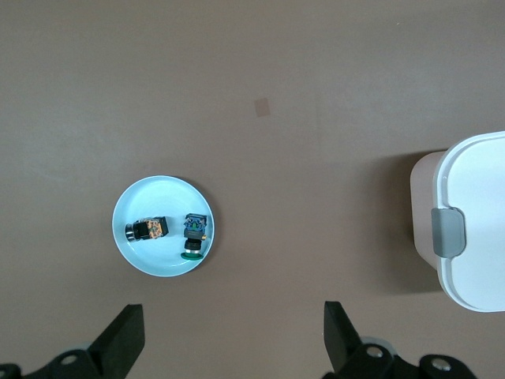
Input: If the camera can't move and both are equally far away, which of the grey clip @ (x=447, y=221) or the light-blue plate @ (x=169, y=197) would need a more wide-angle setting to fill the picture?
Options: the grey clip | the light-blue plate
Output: the light-blue plate
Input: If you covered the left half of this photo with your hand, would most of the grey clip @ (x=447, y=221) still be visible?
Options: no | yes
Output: yes
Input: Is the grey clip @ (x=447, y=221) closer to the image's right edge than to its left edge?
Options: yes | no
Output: yes
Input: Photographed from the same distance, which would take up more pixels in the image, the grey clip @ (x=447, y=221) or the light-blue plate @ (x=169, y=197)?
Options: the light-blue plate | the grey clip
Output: the light-blue plate
